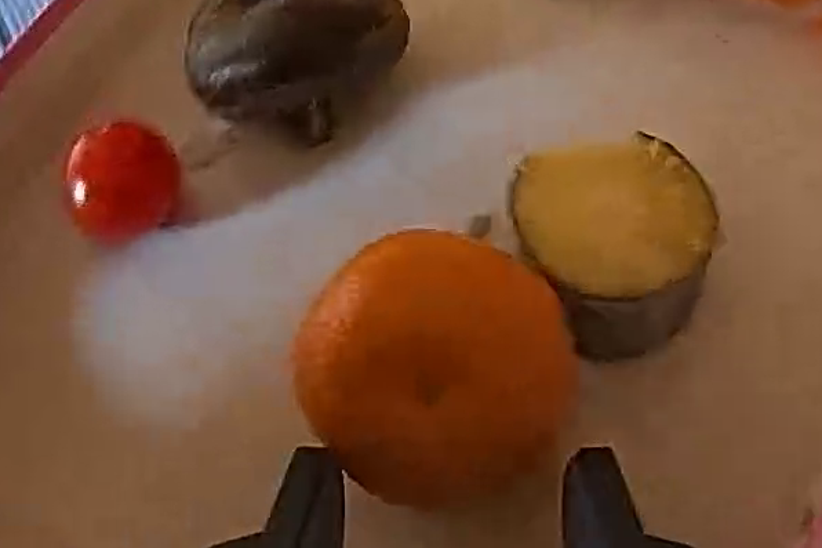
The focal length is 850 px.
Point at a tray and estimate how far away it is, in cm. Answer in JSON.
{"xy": [13, 424], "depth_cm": 15.9}
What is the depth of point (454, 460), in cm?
11.9
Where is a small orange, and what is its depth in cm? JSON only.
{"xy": [435, 362], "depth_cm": 11.7}
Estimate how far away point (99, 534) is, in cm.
14.4
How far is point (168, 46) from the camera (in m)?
0.207
